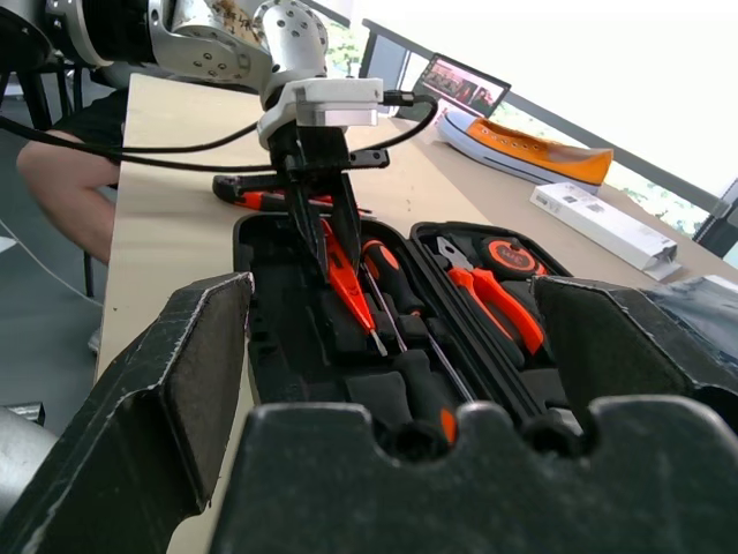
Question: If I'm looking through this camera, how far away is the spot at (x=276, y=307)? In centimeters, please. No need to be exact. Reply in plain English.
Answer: The range from the camera to the spot at (x=276, y=307) is 31 cm.

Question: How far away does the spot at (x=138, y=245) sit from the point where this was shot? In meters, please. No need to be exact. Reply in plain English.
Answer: The depth of the spot at (x=138, y=245) is 0.34 m.

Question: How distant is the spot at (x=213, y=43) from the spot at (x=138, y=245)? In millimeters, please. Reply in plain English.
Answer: distance from the spot at (x=138, y=245) to the spot at (x=213, y=43) is roughly 153 mm

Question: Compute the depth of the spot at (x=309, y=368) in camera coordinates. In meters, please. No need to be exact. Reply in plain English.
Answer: Along the camera's viewing axis, the spot at (x=309, y=368) is 0.27 m out.

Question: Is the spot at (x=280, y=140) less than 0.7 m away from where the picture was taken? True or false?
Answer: true

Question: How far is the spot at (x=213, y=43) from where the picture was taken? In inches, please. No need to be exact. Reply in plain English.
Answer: Seen from the camera, the spot at (x=213, y=43) lies at a depth of 12 in.

